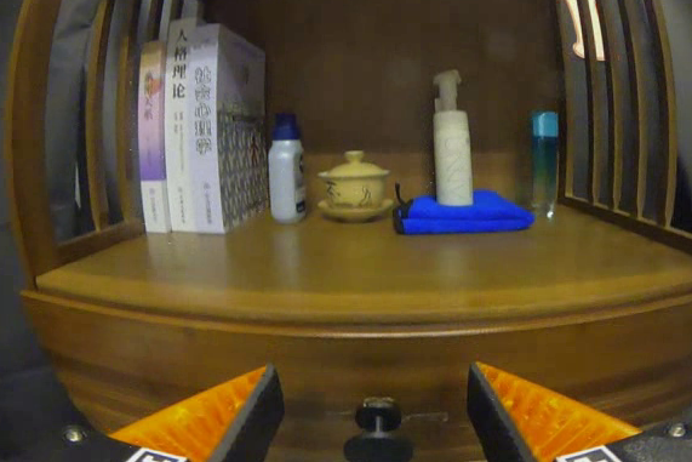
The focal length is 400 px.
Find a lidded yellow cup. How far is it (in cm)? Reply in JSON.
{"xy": [353, 187], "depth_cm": 43.3}
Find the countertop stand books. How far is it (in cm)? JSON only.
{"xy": [199, 127], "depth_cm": 37.3}
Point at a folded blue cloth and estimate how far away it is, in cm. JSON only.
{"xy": [462, 211], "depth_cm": 39.2}
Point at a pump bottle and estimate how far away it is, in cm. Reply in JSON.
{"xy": [451, 138], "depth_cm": 46.0}
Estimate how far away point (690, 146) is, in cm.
26.8
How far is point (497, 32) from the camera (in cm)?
50.9
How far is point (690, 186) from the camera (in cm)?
27.2
